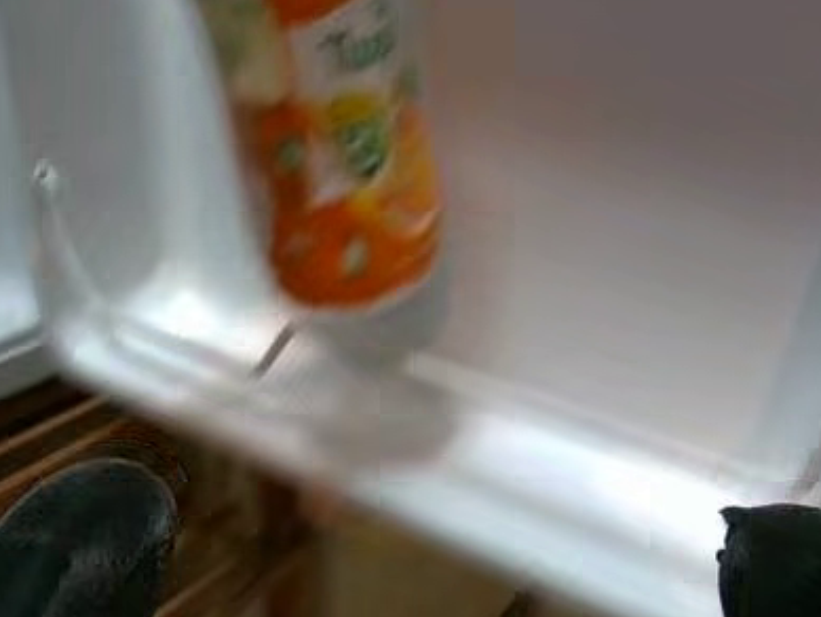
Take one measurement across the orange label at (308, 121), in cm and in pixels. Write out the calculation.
Physical span: about 5.0 cm
Opposite edges: (236, 133), (418, 105)
Apparent span = sqrt((418 - 236)^2 + (133 - 105)^2) = 184 px
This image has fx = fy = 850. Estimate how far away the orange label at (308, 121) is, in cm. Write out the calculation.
Depth = focal length * physical span / apparent span = 850 * 5.0 / 184 = 23.1 cm
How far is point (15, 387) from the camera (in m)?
0.437
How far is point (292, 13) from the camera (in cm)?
20.1
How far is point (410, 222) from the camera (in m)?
0.242
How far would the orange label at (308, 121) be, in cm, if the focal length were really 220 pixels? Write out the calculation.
Depth = focal length * physical span / apparent span = 220 * 5.0 / 184 = 6.0 cm
